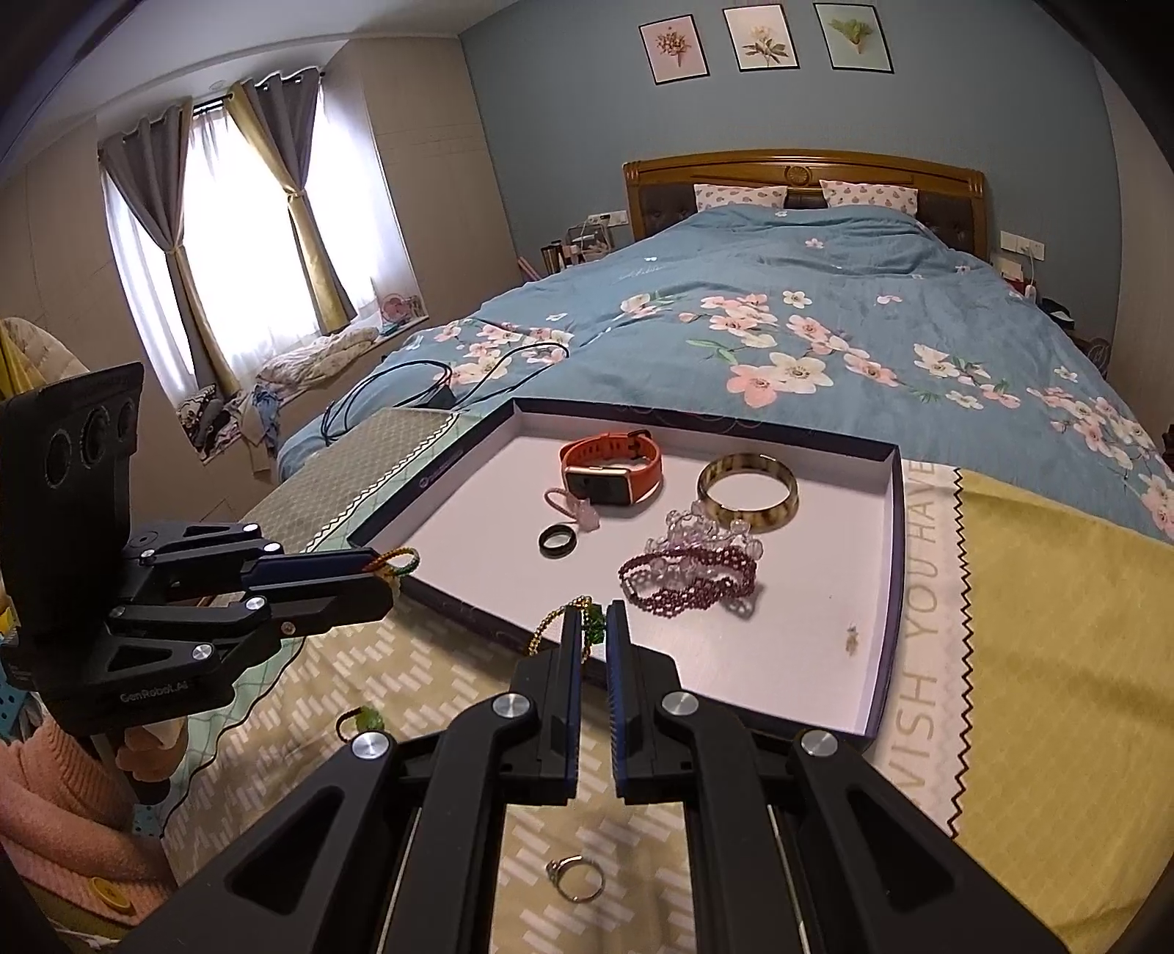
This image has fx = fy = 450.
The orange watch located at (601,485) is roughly 62 millimeters across.
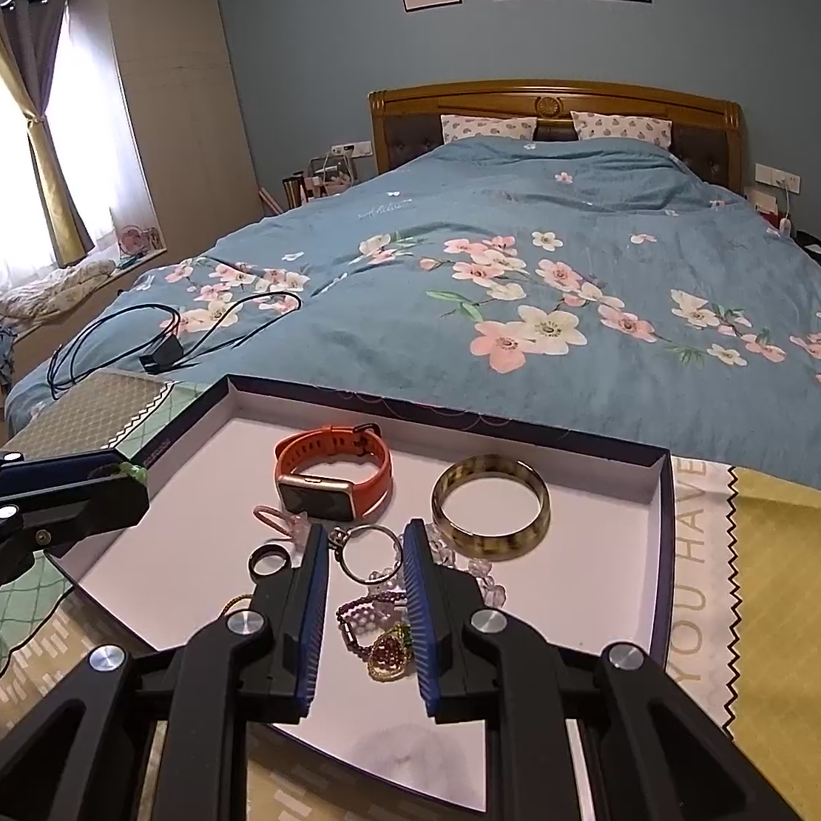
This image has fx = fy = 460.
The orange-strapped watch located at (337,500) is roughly 62 millimeters across.
